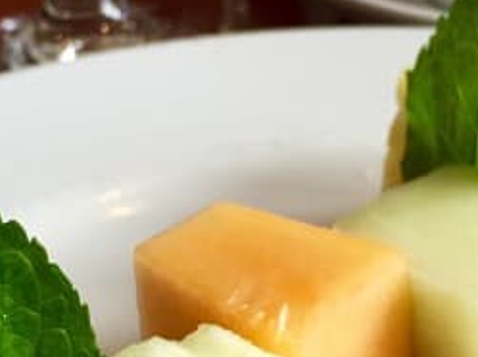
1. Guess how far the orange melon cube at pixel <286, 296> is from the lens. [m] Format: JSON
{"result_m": 0.336}
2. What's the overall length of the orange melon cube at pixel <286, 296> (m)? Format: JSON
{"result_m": 0.047}
